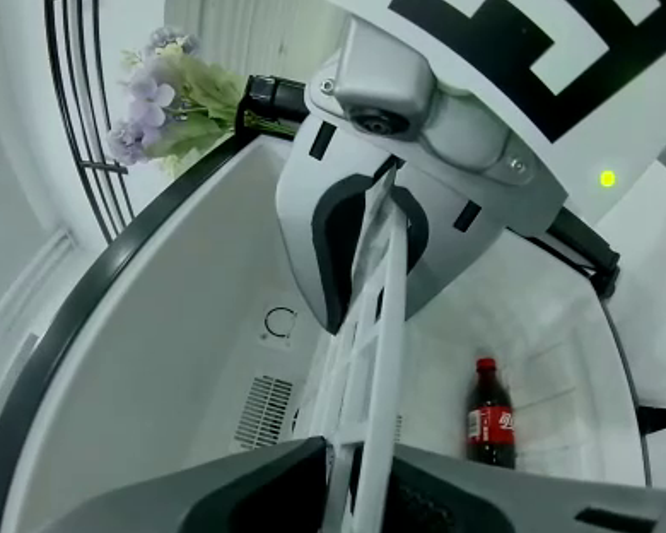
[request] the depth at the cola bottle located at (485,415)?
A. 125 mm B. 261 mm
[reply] B.
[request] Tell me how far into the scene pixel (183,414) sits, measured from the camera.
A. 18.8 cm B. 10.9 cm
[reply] A.
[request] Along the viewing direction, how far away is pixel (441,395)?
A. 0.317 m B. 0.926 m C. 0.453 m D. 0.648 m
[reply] A.
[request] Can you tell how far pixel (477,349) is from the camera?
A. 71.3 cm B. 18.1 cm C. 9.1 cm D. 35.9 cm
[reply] D.
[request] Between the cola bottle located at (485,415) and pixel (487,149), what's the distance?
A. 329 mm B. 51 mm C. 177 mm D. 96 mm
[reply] A.
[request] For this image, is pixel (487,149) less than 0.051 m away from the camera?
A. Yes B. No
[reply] B.
